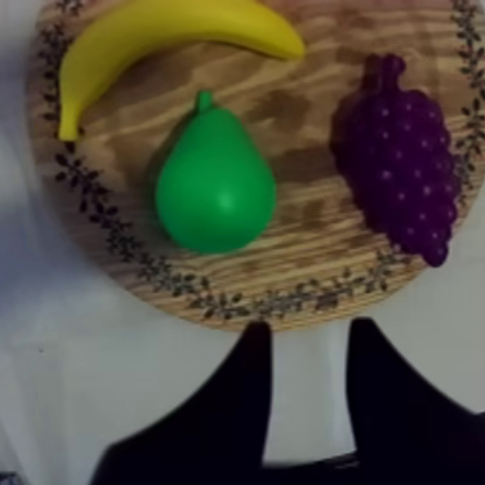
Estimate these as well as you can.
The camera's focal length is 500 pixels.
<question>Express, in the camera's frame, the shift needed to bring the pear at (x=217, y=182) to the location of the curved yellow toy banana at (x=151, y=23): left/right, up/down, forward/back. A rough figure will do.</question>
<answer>left: 2 inches; up: 4 inches; back: 1 inch</answer>
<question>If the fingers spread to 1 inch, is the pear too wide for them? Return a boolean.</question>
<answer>true</answer>
